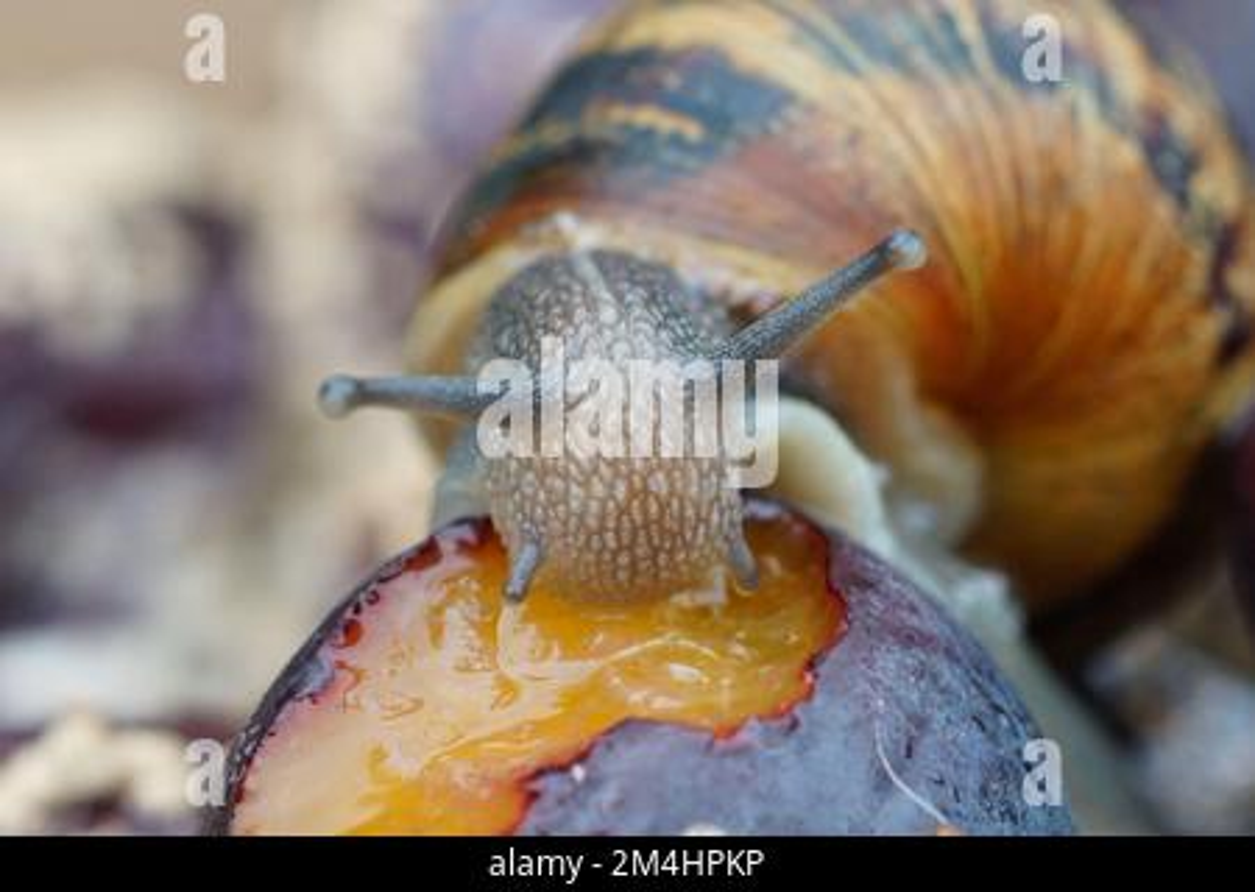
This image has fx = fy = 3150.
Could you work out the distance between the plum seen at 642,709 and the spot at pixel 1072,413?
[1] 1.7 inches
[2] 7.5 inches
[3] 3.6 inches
1
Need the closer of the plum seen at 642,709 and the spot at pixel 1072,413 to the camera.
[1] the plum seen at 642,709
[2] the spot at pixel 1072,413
1
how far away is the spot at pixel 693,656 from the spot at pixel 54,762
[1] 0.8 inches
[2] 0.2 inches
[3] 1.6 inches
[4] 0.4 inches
3
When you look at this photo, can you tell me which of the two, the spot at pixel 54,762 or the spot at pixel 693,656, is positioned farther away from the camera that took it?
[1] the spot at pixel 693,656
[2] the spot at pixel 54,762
2
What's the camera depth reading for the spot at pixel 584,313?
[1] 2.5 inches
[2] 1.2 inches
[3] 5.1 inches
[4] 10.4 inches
3
